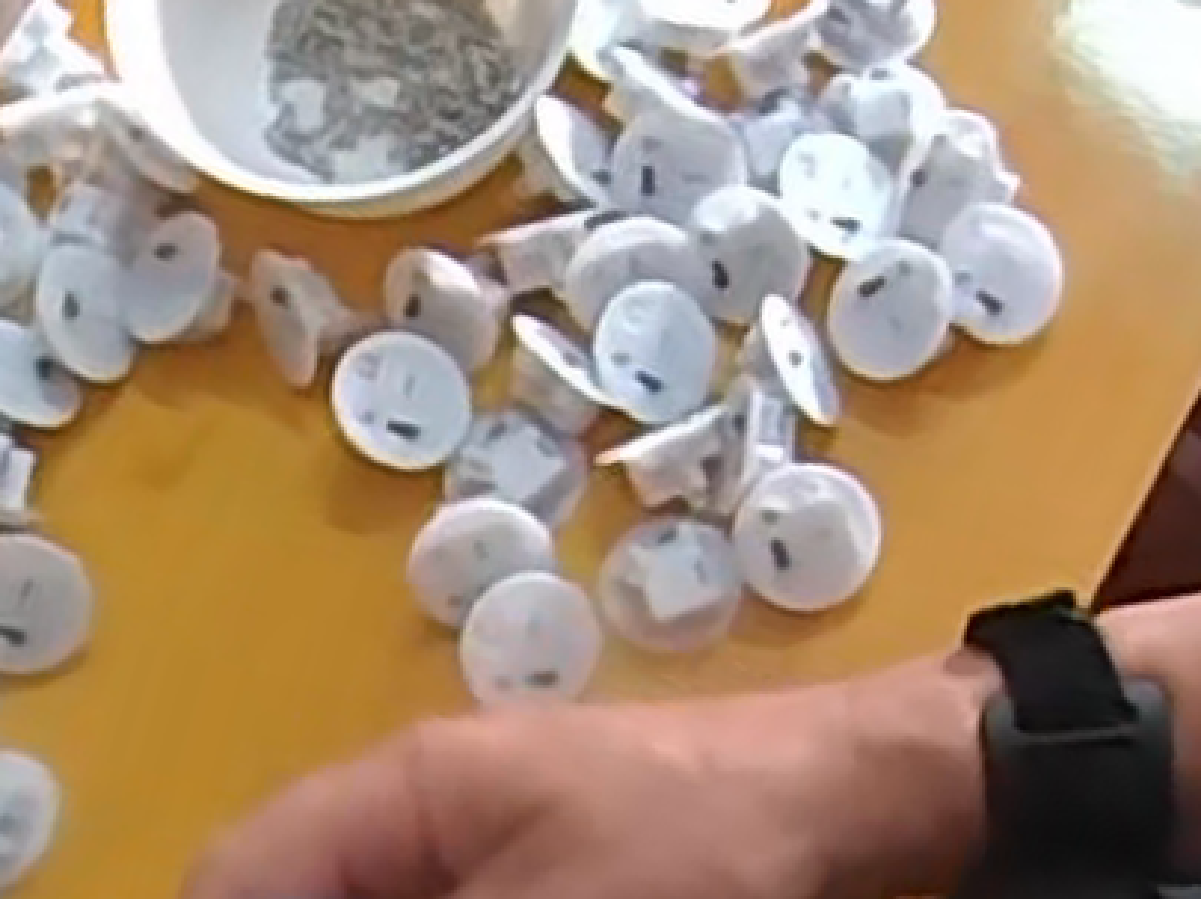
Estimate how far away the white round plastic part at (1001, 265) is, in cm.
55.7
